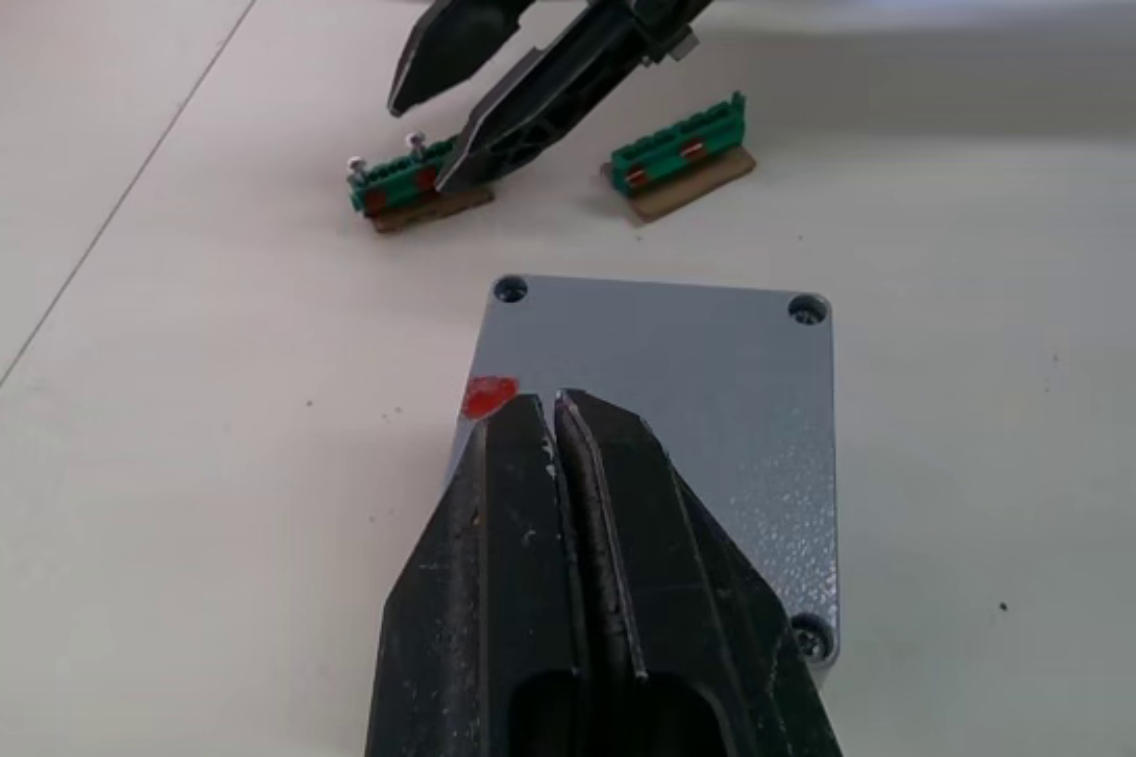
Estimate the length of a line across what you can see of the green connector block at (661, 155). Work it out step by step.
Real size ~ 4.9 cm
Edge pixels: (610, 180), (744, 117)
Size in the image = sqrt((744 - 610)**2 + (180 - 117)**2) = 148 px
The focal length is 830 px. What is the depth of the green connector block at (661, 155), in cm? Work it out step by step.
Depth = focal length * real size / size in the image = 830 * 4.9 / 148 = 27.5 cm
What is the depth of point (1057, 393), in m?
0.211
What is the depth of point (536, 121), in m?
0.249
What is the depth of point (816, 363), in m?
0.160
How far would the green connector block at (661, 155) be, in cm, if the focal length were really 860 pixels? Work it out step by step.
Depth = focal length * real size / size in the image = 860 * 4.9 / 148 = 28.5 cm
